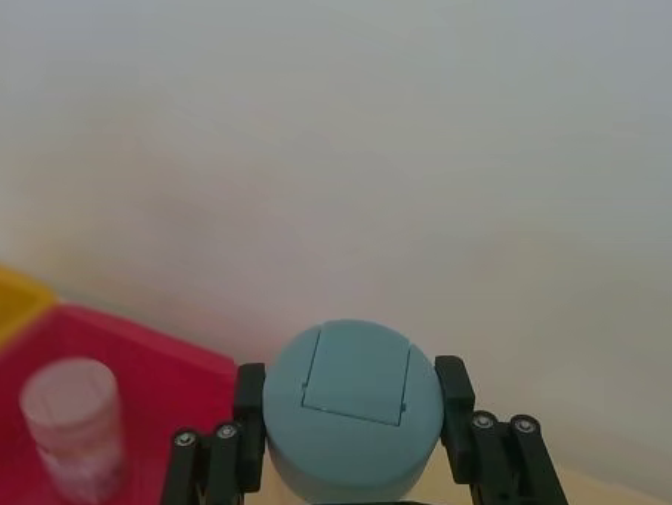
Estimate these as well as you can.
Q1. depth from camera for pixel (637,419)
A1. 34.7 cm.

Q2. Let me know the depth of pixel (354,134).
A2. 32.6 cm.

Q3. Work out which of pixel (609,328) and pixel (70,92) is closer to the camera.
A3. Pixel (609,328).

Q4. How far from pixel (83,134) is pixel (70,92)?
A4. 3.0 cm.

Q5. Along the viewing direction, how far away is pixel (179,265)?
A5. 44.4 cm.

Q6. How much distance separates the camera from pixel (373,342)?
A6. 16.6 cm.

Q7. What depth does the camera see pixel (83,134) at?
A7. 41.4 cm.

